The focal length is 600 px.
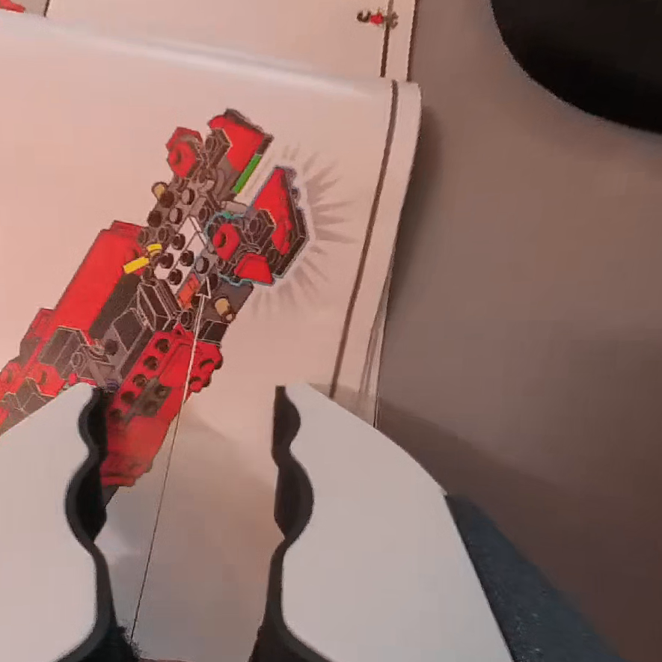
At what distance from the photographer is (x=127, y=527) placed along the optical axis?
0.424ft

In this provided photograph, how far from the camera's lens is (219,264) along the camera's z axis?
0.480 ft

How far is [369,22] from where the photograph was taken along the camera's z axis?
19.0cm

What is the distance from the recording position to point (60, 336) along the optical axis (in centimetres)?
13.7

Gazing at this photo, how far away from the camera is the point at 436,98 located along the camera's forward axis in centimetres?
18.9

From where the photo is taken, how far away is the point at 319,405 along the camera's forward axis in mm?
118

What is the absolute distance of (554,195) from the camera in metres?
0.19

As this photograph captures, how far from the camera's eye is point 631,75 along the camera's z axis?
18.9cm

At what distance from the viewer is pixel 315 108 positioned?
156 millimetres
